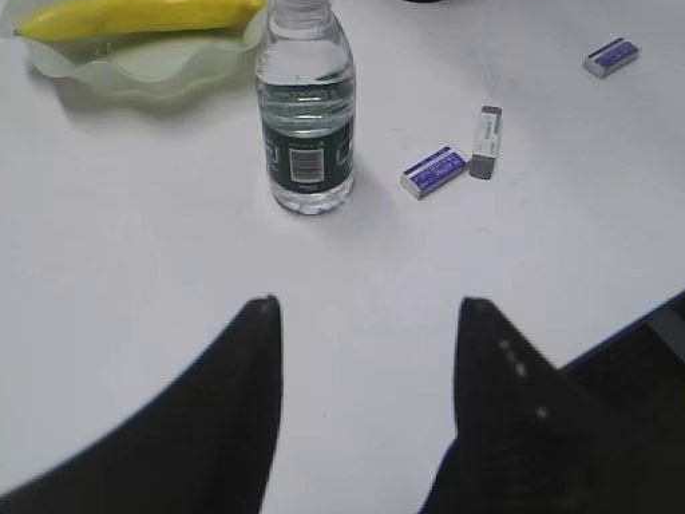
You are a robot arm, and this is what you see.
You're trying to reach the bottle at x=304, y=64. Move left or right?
Left

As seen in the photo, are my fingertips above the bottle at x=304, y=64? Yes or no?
No

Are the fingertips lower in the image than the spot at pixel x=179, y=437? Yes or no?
No

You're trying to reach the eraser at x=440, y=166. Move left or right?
Right

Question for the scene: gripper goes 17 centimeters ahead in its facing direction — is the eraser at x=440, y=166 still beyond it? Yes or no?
Yes

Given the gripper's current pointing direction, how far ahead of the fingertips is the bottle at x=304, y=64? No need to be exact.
0.25 meters

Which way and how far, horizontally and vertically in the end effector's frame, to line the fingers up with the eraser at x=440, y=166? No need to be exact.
0.06 meters to the right, 0.09 meters down

